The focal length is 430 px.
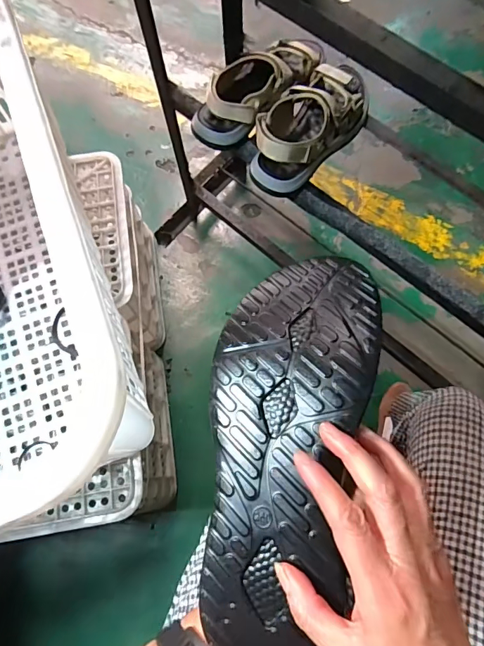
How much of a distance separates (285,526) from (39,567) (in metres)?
0.835

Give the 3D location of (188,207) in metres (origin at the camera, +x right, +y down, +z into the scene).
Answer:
(-0.139, -0.296, 1.098)

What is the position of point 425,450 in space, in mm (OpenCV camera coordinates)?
(217, 150, 504)

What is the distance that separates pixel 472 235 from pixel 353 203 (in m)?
0.323

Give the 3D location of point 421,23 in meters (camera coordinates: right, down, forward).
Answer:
(0.575, -0.961, 1.369)

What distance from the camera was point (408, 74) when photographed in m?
0.420

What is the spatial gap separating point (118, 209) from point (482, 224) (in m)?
0.941

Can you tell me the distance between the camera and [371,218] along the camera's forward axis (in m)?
1.135

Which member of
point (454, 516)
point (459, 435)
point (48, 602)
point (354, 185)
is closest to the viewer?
point (454, 516)

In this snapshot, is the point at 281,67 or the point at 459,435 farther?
the point at 281,67

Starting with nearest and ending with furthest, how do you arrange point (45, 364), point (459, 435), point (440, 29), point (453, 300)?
point (459, 435), point (453, 300), point (45, 364), point (440, 29)

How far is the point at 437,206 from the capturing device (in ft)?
3.801

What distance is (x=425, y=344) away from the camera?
1028 millimetres

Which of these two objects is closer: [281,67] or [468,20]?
[281,67]

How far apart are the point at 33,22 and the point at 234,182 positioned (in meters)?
0.853

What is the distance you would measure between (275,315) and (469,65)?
148.5 cm

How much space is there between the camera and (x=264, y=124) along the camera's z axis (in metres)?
0.636

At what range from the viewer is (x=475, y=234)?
1.131 metres

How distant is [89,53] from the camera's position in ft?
4.327

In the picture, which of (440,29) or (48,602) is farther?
(440,29)

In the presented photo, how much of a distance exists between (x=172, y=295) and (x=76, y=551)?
0.610m

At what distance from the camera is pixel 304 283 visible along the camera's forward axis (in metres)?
0.315

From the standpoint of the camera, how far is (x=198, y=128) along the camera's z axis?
0.702m
